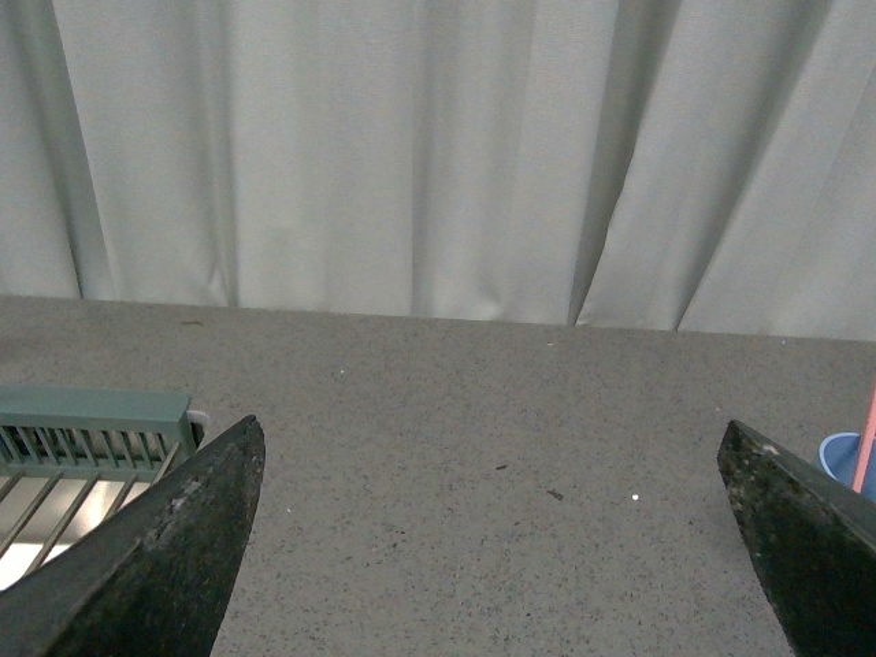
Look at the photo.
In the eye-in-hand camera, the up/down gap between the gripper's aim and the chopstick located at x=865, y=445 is 16.4 centimetres down.
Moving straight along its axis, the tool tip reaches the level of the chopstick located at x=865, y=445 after 18.2 centimetres.
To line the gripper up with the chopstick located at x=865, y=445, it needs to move 26.1 centimetres right.
